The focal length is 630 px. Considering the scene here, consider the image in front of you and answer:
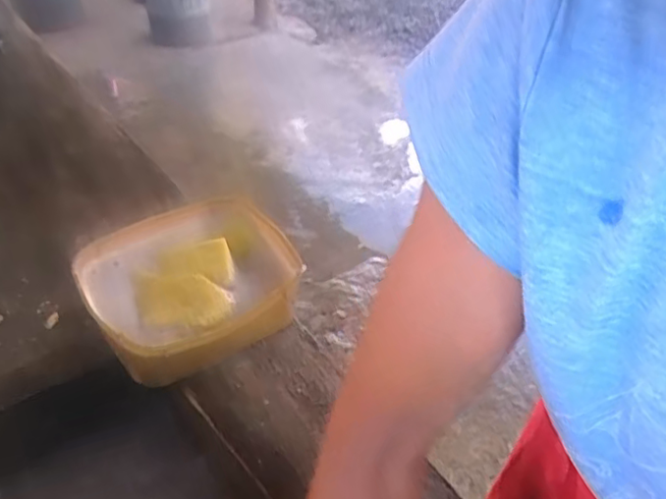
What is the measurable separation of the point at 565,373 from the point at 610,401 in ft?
0.093

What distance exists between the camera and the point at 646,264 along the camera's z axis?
0.225 m

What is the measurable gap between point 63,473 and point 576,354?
0.539 metres

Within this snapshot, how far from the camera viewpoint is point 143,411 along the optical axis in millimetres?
650

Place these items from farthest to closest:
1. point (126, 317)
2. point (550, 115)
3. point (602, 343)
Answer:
point (126, 317)
point (602, 343)
point (550, 115)

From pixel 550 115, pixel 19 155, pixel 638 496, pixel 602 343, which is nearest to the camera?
pixel 550 115

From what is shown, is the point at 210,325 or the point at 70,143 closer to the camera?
the point at 210,325

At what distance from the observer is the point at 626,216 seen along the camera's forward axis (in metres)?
0.216

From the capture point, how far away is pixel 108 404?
634mm

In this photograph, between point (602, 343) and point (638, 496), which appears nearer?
point (602, 343)

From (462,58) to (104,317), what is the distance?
1.409 ft

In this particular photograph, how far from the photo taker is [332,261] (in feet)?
5.963

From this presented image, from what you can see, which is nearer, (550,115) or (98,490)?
(550,115)

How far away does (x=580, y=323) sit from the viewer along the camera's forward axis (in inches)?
9.83

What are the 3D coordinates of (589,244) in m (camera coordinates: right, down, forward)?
(0.095, -0.002, 0.234)

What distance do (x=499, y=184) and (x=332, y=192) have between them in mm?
1911

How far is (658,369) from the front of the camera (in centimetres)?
24.3

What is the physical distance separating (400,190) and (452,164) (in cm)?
190.2

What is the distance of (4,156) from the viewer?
0.904m

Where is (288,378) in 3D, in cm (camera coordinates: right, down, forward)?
(-4.3, 12.5, 61.1)

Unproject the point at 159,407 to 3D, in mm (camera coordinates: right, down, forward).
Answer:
(-180, 164, 657)

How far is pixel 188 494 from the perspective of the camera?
2.009ft

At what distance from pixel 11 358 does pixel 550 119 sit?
22.46 inches
